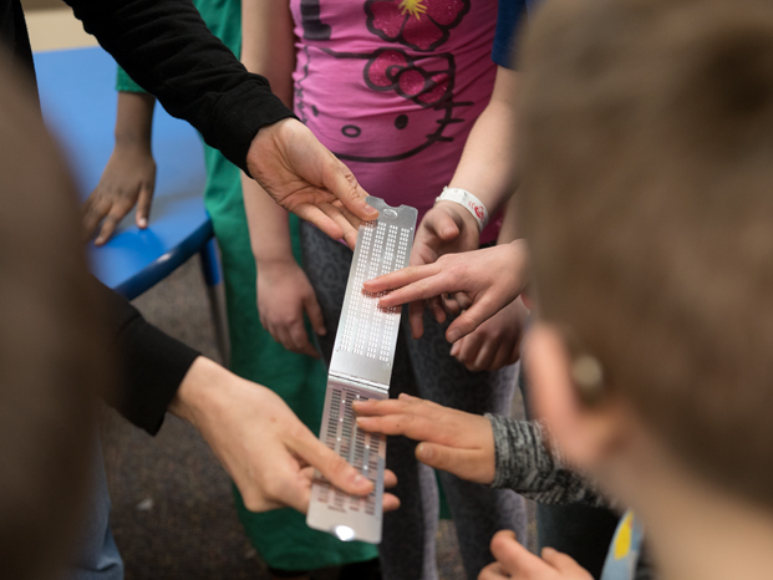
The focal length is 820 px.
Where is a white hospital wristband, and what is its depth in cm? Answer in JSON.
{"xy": [467, 204], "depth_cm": 67.6}
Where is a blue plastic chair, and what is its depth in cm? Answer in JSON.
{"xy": [173, 192], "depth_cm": 89.4}
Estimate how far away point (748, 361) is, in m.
0.318
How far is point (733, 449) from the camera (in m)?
0.331
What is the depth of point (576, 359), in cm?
36.7
